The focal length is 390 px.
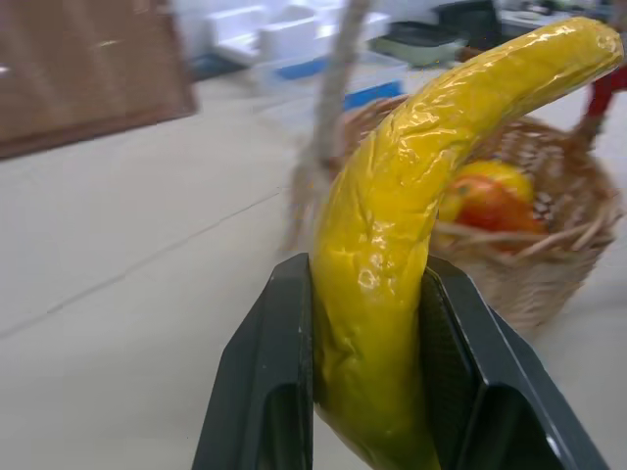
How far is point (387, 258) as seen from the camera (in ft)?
0.238

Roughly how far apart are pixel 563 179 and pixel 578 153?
0.022 m

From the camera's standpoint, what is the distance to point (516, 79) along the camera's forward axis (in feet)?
0.289

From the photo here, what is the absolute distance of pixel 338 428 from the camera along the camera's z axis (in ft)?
0.242

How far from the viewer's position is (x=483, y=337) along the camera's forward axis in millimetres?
61

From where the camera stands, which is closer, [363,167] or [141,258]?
[363,167]

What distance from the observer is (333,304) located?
0.072 m

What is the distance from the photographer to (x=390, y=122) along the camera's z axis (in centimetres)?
8.4

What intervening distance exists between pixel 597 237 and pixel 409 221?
183mm

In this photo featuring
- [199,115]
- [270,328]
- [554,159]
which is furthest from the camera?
[199,115]

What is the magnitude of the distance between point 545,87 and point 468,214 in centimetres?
18.0

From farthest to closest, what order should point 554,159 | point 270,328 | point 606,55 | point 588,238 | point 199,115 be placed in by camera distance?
1. point 199,115
2. point 554,159
3. point 588,238
4. point 606,55
5. point 270,328

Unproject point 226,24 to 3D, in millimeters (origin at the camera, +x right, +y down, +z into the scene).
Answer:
(-153, -375, 678)

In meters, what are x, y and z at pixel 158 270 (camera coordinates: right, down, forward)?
(-0.126, 0.028, 0.314)

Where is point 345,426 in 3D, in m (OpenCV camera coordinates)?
(0.006, 0.036, 0.072)

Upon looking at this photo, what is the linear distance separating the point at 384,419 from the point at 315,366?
0.051ft

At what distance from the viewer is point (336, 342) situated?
0.071 m

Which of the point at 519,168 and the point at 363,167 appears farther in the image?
the point at 519,168

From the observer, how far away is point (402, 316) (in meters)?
0.071

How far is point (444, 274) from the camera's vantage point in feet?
0.240

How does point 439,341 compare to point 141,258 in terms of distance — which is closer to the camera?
point 439,341

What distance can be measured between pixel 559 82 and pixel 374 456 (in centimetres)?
9.4
